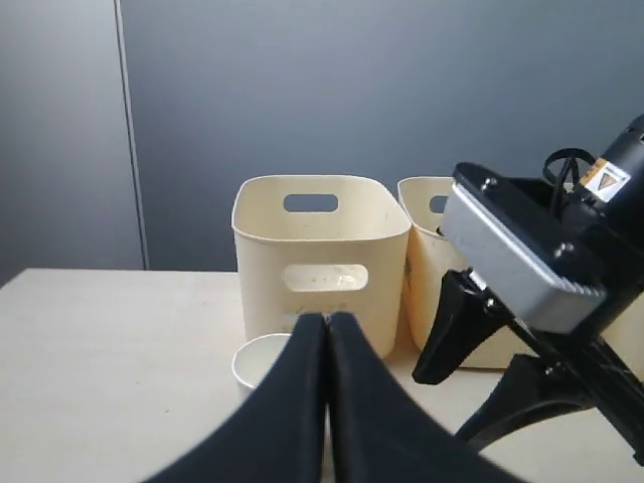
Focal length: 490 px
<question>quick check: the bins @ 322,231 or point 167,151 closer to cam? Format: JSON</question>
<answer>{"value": "bins @ 322,231"}</answer>
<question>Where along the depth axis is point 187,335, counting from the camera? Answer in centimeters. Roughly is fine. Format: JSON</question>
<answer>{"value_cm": 52}</answer>
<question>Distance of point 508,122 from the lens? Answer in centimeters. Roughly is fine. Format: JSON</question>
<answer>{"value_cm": 88}</answer>
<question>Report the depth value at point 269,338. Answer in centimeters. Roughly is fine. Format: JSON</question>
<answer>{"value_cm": 38}</answer>
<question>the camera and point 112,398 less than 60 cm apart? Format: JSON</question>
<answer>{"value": true}</answer>
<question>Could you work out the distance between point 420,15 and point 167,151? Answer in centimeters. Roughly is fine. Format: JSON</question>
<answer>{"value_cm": 52}</answer>
